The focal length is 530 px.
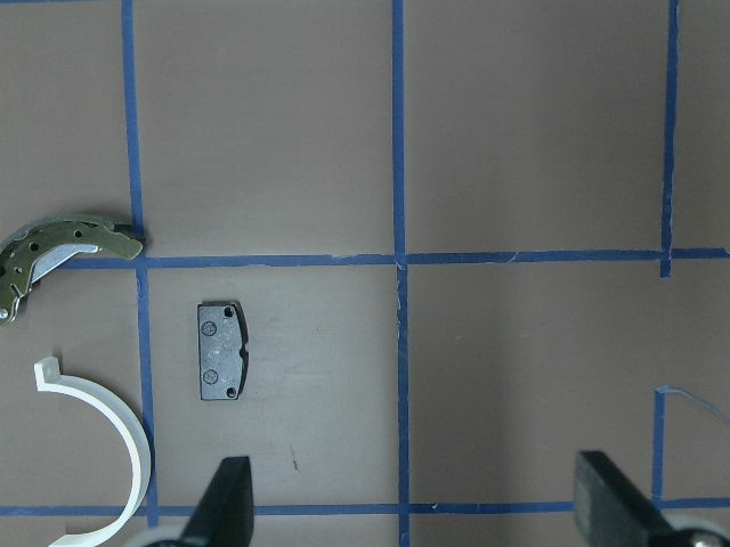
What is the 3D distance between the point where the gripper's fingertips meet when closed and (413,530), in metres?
0.395

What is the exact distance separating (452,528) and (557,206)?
31.9 centimetres

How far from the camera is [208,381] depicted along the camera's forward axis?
0.485 meters

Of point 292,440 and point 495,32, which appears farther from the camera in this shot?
point 292,440

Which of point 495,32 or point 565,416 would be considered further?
point 565,416

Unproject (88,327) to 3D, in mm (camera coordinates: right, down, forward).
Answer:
(-260, 48, 491)

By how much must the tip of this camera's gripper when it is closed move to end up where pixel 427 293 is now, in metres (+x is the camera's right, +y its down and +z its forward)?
(0.042, -0.041, 0.327)

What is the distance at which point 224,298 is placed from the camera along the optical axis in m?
0.488

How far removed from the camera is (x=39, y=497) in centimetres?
50.5

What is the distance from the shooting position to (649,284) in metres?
0.485

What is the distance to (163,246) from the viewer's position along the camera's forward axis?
484mm

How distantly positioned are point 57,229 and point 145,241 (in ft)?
0.239

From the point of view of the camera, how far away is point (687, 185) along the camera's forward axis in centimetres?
47.8

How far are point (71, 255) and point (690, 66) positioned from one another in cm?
57.8

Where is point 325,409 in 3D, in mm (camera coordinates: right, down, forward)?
(-40, 126, 497)

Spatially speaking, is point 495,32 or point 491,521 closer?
point 495,32

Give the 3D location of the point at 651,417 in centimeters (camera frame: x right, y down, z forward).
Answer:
(26.7, 13.4, 49.6)

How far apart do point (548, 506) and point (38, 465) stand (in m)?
0.488

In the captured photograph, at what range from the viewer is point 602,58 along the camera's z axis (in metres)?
0.468

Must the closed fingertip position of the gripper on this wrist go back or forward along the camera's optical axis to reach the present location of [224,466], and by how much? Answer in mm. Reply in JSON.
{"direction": "back", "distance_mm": 24}

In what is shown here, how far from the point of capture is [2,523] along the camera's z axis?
1.665ft

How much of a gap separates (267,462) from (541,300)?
0.298 m

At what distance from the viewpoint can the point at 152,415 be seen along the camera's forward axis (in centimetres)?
49.8

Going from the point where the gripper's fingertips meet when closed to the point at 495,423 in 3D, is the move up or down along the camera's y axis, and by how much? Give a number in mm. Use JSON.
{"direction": "down", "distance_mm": 82}

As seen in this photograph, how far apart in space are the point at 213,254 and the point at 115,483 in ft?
0.789
